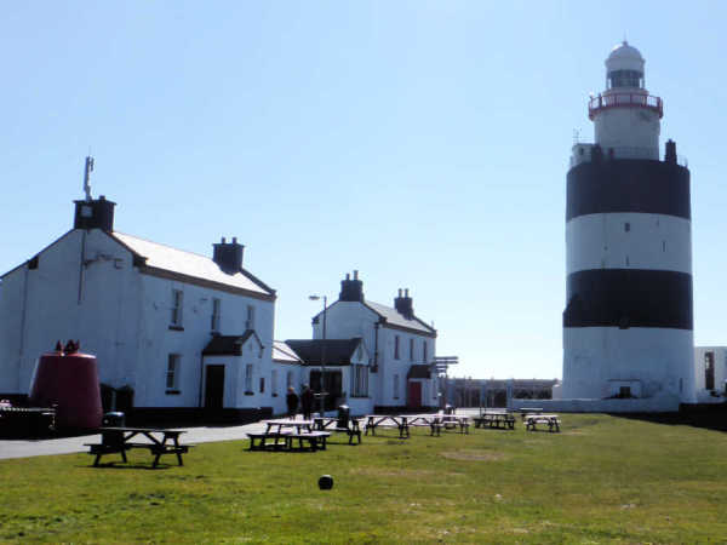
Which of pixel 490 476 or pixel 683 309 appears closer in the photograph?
pixel 490 476

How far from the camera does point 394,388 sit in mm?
56094

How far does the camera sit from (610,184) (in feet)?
172

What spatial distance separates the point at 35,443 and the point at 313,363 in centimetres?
2750

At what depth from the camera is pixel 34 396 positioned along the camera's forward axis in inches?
1035

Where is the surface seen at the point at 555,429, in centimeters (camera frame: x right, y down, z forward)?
(858, 701, 3481)

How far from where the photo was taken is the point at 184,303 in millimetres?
35219

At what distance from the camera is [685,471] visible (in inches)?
712

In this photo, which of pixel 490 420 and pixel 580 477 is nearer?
pixel 580 477

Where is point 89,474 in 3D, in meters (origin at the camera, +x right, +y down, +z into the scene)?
(-5.24, 3.86, 14.90)

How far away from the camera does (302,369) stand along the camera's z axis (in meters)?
48.8

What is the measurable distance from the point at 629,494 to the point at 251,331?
25.3 meters

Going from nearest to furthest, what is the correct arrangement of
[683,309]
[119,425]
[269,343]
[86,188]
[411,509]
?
[411,509] → [119,425] → [86,188] → [269,343] → [683,309]

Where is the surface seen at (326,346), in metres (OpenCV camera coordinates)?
(-2.36, 4.76, 49.81)

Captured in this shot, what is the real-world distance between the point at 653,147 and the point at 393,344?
898 inches

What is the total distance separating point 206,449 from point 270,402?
1948cm

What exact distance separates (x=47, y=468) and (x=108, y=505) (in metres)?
5.20

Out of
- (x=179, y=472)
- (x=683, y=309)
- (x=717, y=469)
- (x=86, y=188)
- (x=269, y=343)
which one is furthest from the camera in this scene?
(x=683, y=309)

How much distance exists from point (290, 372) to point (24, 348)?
17.2m

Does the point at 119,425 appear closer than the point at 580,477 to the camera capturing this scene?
No

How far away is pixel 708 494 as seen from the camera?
14250 mm

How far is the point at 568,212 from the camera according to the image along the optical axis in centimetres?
5556

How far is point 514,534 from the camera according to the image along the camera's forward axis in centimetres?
993
